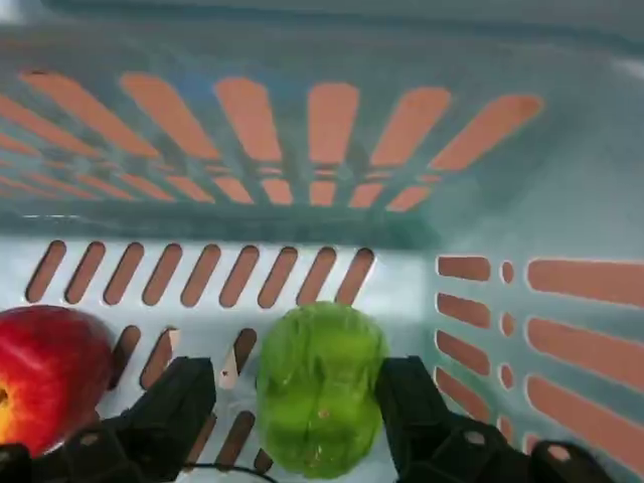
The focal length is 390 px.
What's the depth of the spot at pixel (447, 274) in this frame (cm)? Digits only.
19.4
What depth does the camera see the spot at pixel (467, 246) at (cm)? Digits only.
17.1
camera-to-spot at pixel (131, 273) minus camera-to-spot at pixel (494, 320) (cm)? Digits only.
6.6
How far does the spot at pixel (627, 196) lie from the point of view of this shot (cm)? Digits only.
8.8
